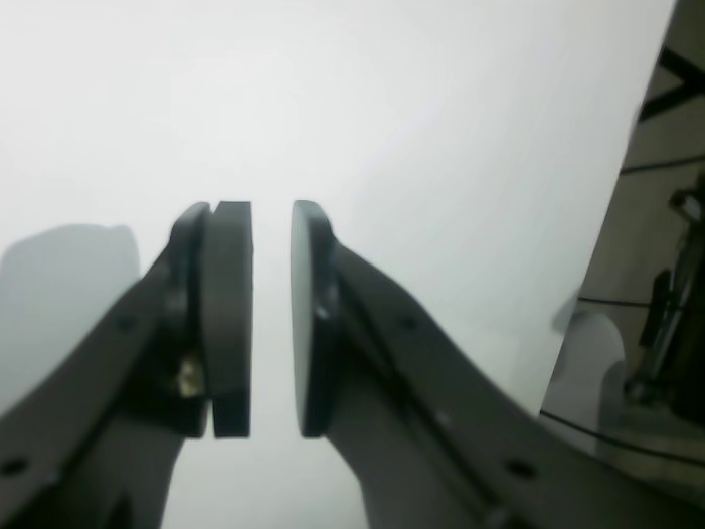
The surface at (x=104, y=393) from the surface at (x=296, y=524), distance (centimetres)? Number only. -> 23.7
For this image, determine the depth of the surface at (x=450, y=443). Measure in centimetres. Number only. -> 6.3
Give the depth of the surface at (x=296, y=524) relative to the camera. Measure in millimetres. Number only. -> 272
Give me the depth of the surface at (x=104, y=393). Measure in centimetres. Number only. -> 6.5
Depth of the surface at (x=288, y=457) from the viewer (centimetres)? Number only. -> 25.5
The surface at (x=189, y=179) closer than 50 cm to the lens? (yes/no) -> yes
